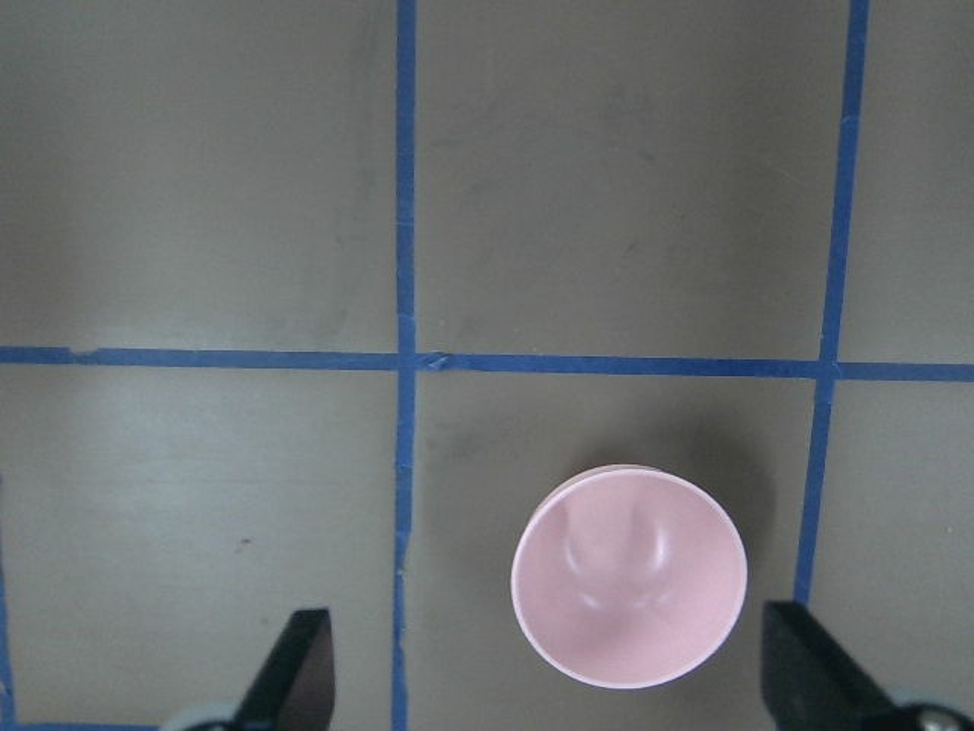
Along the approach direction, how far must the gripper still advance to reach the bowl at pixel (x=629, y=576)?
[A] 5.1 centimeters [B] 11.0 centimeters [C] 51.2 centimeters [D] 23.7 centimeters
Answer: D
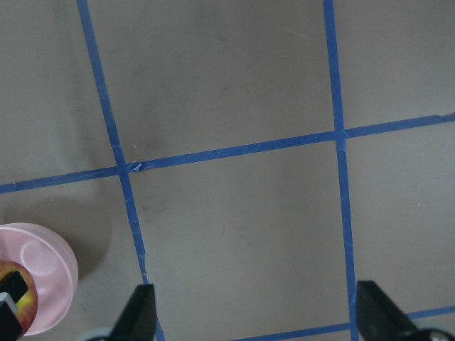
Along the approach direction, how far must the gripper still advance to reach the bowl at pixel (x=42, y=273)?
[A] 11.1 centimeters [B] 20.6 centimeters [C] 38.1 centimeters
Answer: B
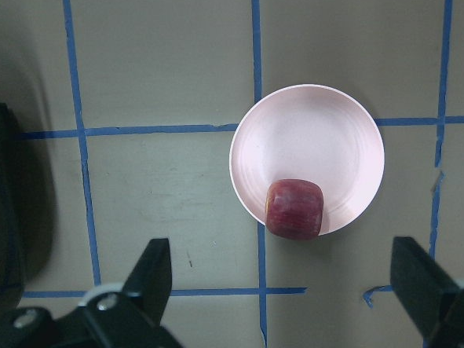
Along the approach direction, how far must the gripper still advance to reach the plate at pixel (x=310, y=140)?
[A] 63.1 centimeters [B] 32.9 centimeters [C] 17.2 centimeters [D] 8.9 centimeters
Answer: B
